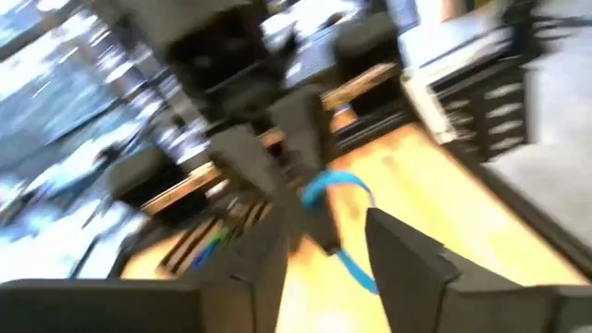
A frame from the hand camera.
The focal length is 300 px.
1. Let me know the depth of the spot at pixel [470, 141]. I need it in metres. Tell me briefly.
Roughly 0.631 meters.
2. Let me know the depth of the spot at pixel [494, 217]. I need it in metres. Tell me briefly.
Roughly 0.378 meters.
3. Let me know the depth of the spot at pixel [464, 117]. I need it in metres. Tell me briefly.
Roughly 0.608 meters.
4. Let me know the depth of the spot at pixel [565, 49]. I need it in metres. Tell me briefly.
Roughly 1.782 meters.
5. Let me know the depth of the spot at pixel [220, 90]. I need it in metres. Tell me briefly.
Roughly 0.181 meters.
